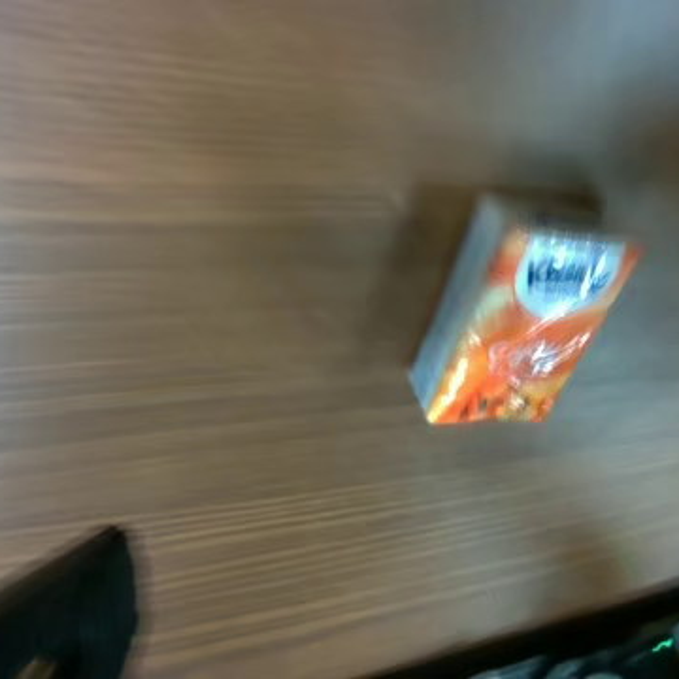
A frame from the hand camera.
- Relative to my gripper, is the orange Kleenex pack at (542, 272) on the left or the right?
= right
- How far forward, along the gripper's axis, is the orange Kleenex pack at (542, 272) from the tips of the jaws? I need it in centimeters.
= 9.5
